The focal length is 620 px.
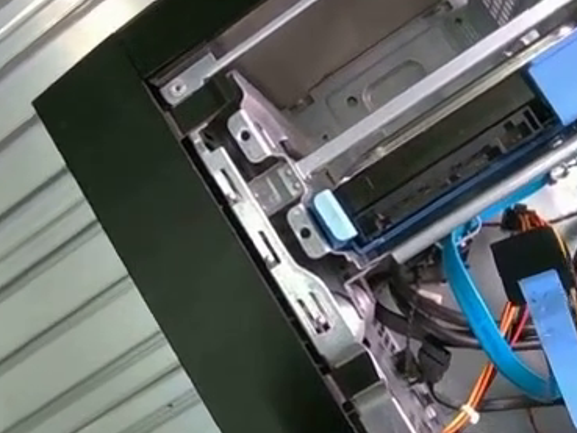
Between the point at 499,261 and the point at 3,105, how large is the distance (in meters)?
0.358

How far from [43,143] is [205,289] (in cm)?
25.8

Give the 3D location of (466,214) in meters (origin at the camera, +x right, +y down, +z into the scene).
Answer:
(0.055, 0.000, 0.193)

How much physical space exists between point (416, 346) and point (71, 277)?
0.223 metres

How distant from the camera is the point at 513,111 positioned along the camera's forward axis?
0.605 ft

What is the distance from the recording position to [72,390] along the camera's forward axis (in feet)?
1.259

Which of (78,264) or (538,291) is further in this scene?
(78,264)

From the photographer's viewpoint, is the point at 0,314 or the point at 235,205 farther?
the point at 0,314

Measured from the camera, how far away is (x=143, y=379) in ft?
1.227

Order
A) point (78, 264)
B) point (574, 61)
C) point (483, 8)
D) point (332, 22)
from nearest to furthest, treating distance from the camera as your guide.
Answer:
point (574, 61)
point (332, 22)
point (483, 8)
point (78, 264)

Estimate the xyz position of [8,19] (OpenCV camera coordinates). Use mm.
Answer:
(-181, -127, 397)

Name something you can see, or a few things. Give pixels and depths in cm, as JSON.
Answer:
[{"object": "metal cage", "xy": [404, 39], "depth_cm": 34.1}]

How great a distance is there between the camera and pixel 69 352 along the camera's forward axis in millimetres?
384

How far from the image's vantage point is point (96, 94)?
19.1 cm

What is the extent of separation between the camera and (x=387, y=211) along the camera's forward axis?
192mm

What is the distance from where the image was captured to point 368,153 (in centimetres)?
19.9

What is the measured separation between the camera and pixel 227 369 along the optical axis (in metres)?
0.181

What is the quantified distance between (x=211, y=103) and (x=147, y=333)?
0.224 m
